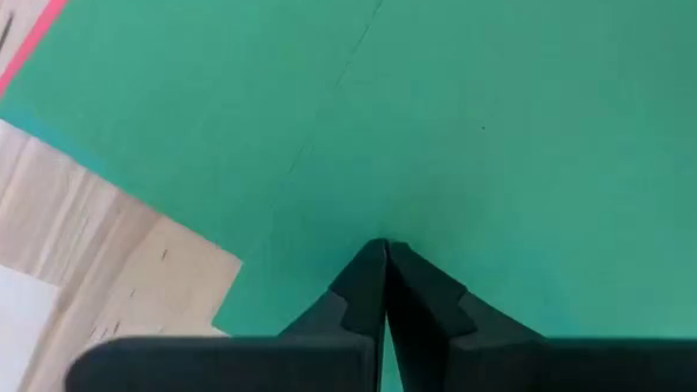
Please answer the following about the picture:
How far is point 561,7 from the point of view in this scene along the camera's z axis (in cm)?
9.8

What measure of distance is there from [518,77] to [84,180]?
115 mm

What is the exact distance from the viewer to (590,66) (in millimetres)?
99

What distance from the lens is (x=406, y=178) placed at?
100 mm

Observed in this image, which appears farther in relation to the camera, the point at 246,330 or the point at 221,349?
the point at 246,330

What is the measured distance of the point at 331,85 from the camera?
0.322 ft

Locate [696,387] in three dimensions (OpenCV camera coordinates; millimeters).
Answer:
(32, 18, 35)

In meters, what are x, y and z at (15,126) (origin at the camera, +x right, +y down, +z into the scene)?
(-0.084, -0.018, 0.097)

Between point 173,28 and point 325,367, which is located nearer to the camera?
point 325,367

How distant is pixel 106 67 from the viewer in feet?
0.316

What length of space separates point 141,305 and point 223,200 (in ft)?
0.116

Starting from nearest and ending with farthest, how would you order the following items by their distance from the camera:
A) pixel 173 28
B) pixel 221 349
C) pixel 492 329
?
pixel 221 349 < pixel 492 329 < pixel 173 28

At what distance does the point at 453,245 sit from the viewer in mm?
102

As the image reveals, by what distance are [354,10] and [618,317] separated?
11.2 centimetres

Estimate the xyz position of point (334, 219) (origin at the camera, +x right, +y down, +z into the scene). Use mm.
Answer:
(-4, 6, 101)

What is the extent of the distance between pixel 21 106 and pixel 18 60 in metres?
0.011

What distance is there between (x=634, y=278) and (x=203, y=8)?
0.138 m

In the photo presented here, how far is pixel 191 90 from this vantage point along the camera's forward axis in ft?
0.319

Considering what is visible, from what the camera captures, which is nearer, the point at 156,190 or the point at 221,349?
the point at 221,349

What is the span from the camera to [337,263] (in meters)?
0.101

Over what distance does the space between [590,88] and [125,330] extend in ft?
0.453

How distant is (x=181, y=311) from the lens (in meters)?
0.101

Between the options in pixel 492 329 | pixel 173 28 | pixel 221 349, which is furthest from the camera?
pixel 173 28
